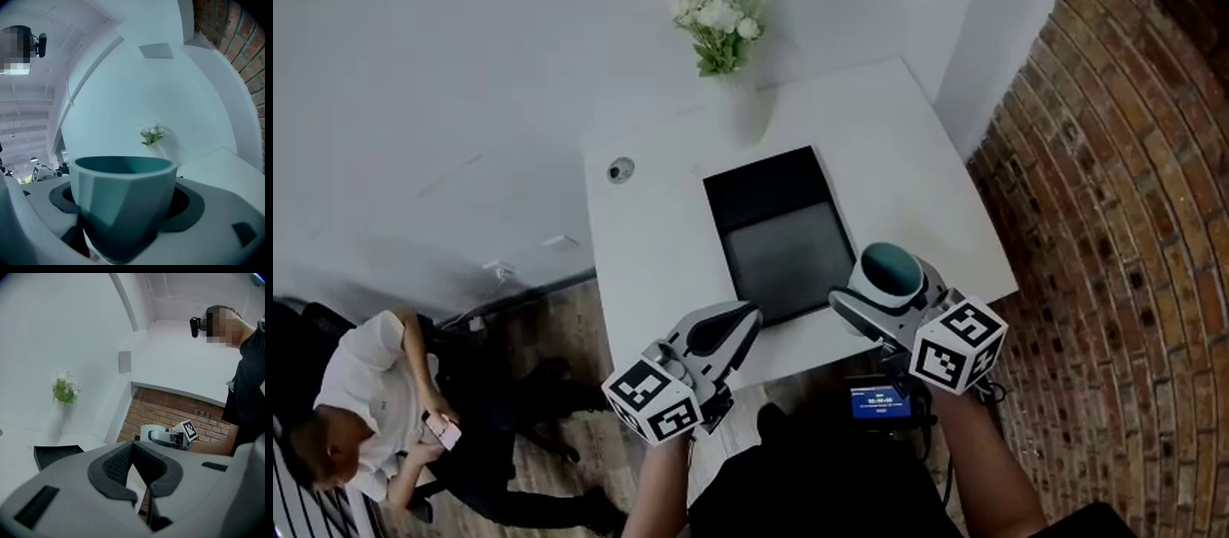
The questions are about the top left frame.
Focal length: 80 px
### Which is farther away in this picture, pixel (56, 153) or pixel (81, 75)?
pixel (56, 153)

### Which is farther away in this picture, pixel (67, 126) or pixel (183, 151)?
pixel (67, 126)

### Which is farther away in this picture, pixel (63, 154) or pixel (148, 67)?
pixel (63, 154)

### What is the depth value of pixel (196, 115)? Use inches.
roughly 16.8 inches

